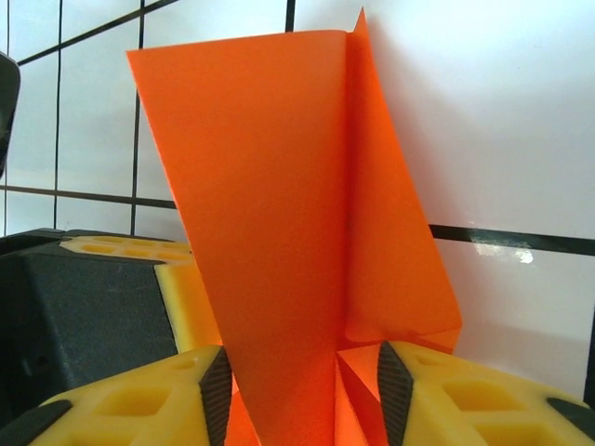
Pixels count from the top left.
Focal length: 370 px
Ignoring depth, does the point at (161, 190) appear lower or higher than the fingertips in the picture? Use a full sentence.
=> The point at (161, 190) is higher in the picture.
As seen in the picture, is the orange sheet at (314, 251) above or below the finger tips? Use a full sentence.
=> In the picture, the orange sheet at (314, 251) is above the finger tips.
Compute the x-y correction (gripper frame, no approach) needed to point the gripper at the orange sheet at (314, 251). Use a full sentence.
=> The in-plane displacement from the gripper axis to the orange sheet at (314, 251) amounts to 0.3 cm to the right and 2.3 cm up.
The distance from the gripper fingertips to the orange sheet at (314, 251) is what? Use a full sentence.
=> Measured from the fingertips, the orange sheet at (314, 251) is 2.8 cm away.
